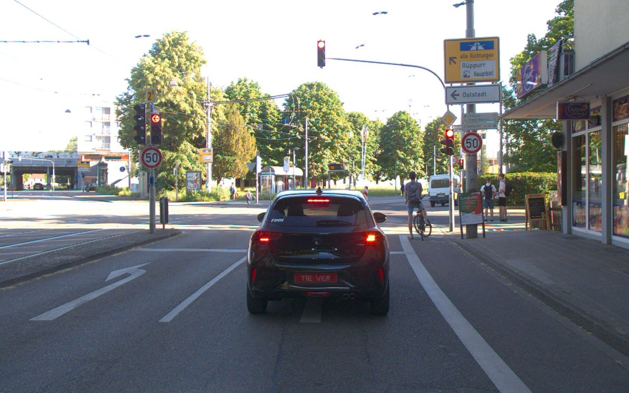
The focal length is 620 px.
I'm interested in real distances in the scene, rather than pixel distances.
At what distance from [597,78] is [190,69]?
51.2 metres

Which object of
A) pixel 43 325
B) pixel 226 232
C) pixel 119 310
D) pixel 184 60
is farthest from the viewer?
pixel 184 60

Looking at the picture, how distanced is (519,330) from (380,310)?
159 centimetres

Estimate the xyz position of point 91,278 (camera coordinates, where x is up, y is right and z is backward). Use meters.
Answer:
(-1.25, -3.59, -10.21)

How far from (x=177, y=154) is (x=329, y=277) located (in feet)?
183

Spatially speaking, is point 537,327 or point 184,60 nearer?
point 537,327

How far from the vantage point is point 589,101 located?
44.4ft

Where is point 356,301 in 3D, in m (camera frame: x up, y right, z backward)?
(-1.22, 0.51, -7.54)

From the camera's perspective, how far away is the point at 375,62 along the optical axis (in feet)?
67.6

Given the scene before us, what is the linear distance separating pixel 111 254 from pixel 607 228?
10718mm

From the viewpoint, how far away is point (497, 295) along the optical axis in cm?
859

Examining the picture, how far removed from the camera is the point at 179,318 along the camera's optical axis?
711cm

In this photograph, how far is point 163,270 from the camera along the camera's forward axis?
1112 centimetres

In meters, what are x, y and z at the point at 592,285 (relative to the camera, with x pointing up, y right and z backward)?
(-1.17, 3.83, -8.41)

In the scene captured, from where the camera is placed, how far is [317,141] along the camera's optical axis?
247 feet

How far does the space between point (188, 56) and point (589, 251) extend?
52.9m

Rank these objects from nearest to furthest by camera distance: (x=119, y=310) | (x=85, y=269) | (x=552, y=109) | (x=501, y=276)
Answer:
(x=119, y=310), (x=501, y=276), (x=85, y=269), (x=552, y=109)

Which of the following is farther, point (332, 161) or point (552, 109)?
point (332, 161)

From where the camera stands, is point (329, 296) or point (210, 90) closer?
point (329, 296)

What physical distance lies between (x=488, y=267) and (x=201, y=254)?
5.98m

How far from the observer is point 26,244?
1575cm

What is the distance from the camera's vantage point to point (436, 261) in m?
12.4

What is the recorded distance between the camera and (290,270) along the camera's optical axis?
6921 mm
